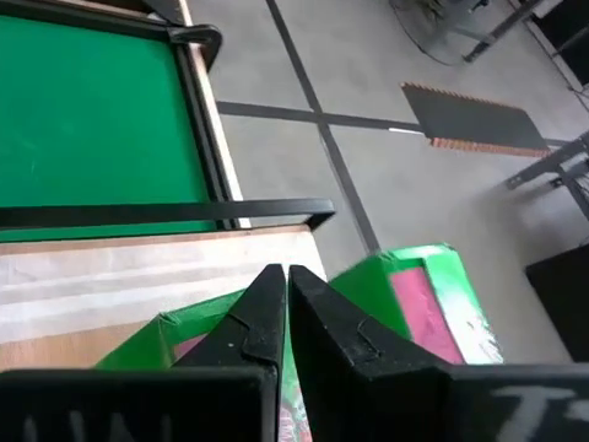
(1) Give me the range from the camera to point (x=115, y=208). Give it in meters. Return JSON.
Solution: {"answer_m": 0.19}
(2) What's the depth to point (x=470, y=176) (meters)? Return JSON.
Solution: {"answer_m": 2.52}
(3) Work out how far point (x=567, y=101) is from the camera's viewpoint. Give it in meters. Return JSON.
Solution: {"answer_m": 4.12}
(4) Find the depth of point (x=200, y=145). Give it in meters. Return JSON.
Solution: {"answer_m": 0.46}
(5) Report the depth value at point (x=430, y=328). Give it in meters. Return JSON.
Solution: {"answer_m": 0.13}
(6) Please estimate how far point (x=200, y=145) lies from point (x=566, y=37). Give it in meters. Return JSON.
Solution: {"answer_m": 4.89}
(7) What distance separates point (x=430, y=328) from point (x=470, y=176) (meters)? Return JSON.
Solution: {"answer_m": 2.61}
